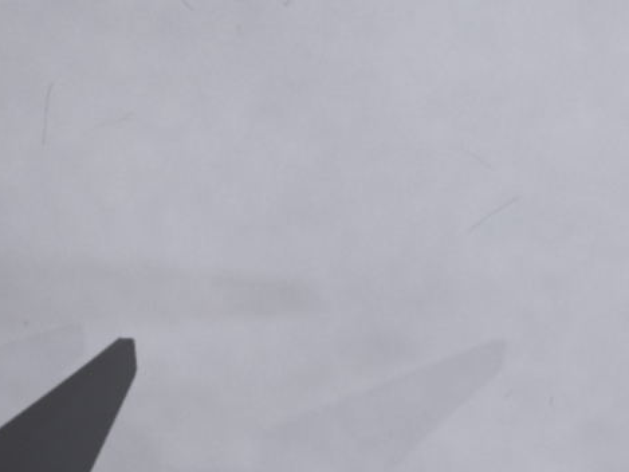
Straight-line range from the fingertips to the point at (541, 471): 0.074m.
The point at (463, 97) is positioned to the gripper's right.
In the plane at right angles to the fingers, the tool must move to align with the point at (225, 199) by 0.036m to the left and 0.024m up.
